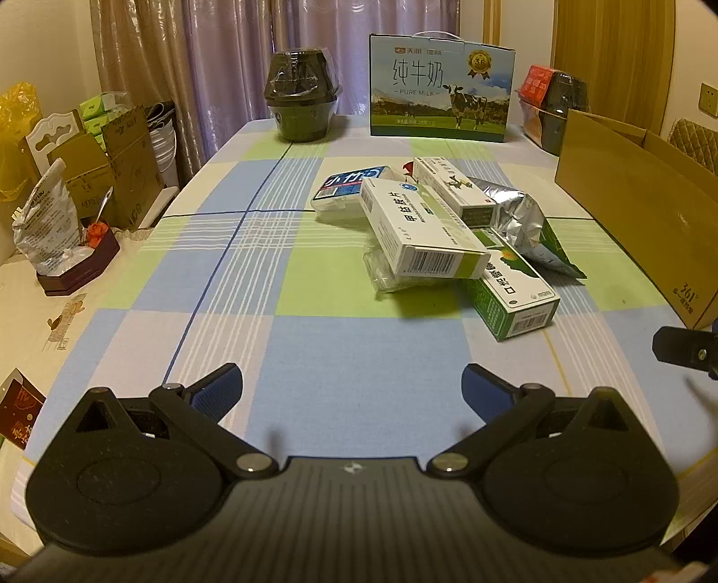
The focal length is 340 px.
How far is the spot at pixel (283, 302) from where the picture was taken (metres)?

0.273m.

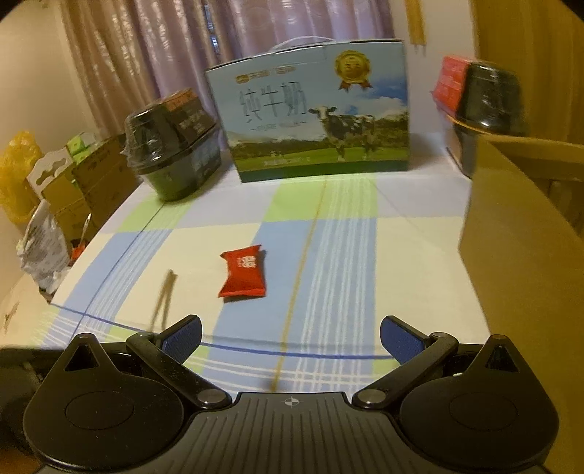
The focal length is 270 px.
How far is the spot at pixel (413, 191) from where the picture was taken (metres)?

0.336m.

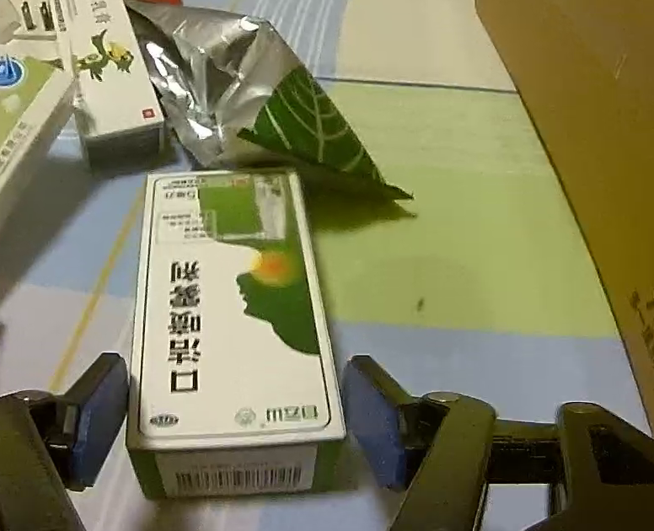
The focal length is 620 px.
How far is the spot at pixel (565, 151) from where the picture was taken (metres)?

0.274m.

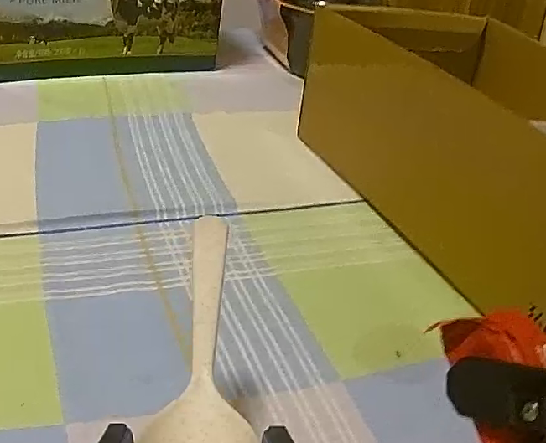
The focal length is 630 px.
How far is the spot at pixel (242, 324) from where the picture was taken (metres)?

0.354m.

